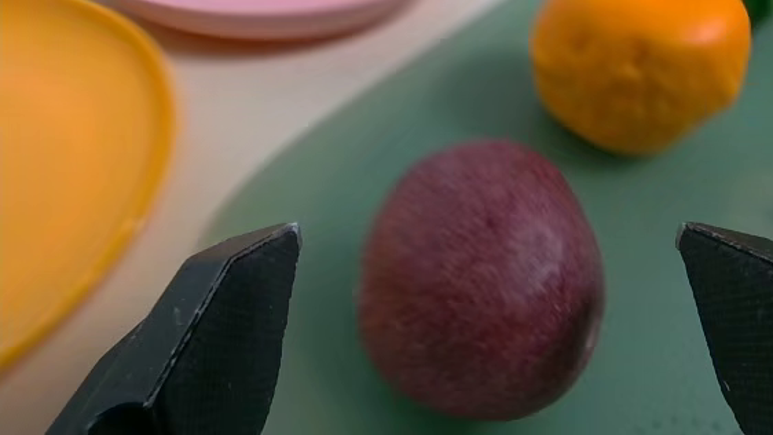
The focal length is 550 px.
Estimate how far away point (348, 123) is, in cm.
20.1
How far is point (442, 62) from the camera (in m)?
0.23
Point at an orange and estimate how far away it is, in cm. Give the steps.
Location: (643, 35)
Opposite edges: (531, 51), (748, 56)
Size in pixels = sqrt((748 - 531)^2 + (56 - 51)^2) = 217 px
Physical size: about 6.9 cm
Distance = focal length * physical size / size in pixels = 550 * 6.9 / 217 = 17.5 cm
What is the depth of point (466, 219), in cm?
10.8
